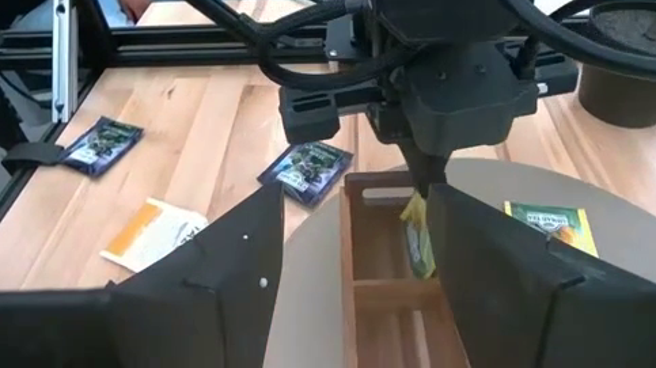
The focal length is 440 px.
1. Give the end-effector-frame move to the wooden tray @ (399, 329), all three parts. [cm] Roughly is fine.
right by 5, down by 19, forward by 14
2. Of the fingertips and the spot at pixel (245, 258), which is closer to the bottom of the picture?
the spot at pixel (245, 258)
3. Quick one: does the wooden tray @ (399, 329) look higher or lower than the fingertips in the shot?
lower
